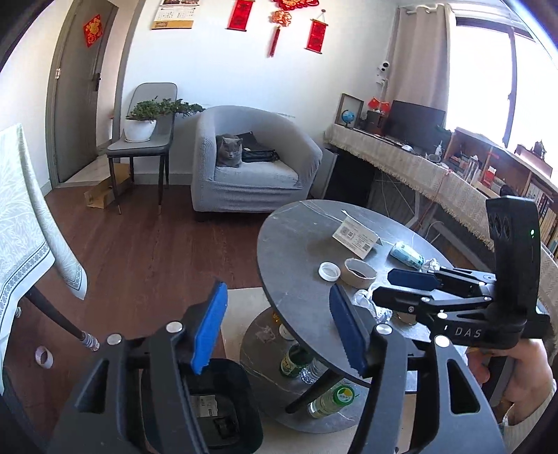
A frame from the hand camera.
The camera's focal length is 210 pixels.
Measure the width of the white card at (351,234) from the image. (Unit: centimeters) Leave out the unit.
5.0

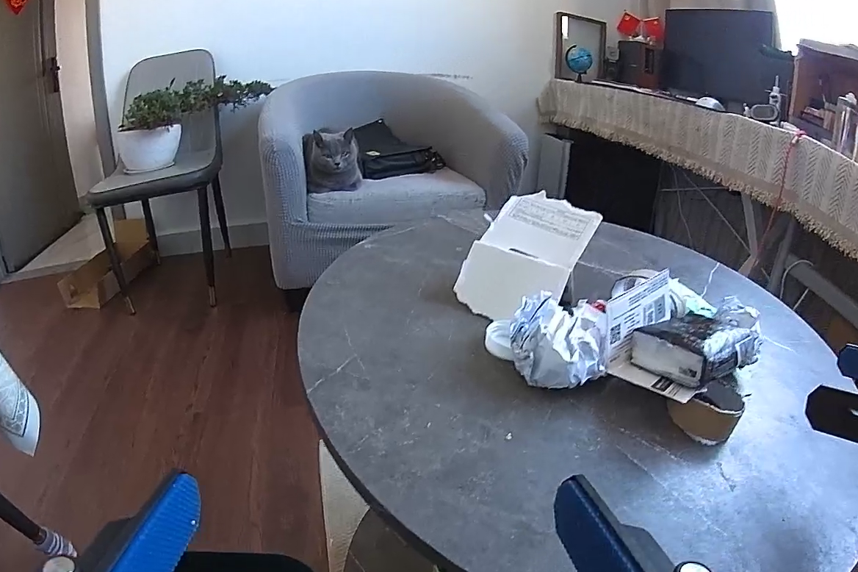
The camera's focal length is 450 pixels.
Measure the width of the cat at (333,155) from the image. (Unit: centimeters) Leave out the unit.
12.6

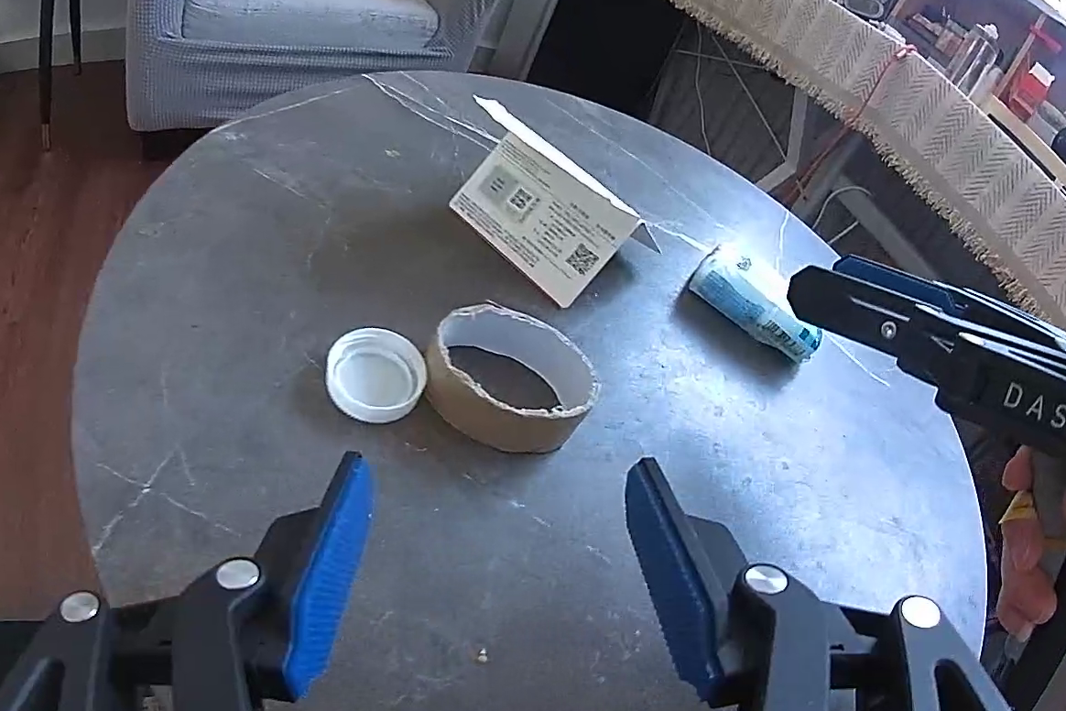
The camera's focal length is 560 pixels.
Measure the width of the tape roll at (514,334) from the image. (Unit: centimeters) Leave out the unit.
5.1

